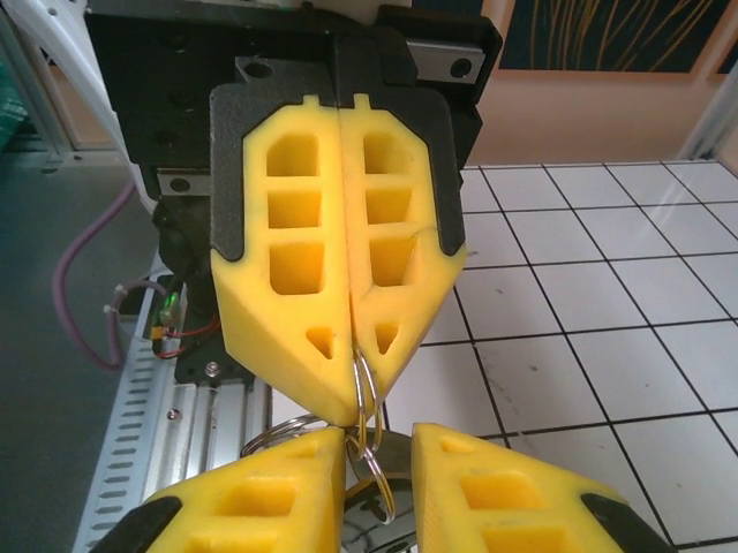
Query: Camera-wise, the point at (17,400) or the point at (632,85), which is closer?
A) the point at (632,85)
B) the point at (17,400)
Result: B
Query: Find out if the point at (653,476) is farther than 0.82 m from the camera
A) Yes
B) No
Result: B
Query: Which has more distance from the camera: the point at (504,233) or the point at (406,302)?
A) the point at (504,233)
B) the point at (406,302)
Result: A
Query: Tell me: the point at (737,316) or the point at (254,368), which is nearer the camera?
A) the point at (254,368)
B) the point at (737,316)
Result: A
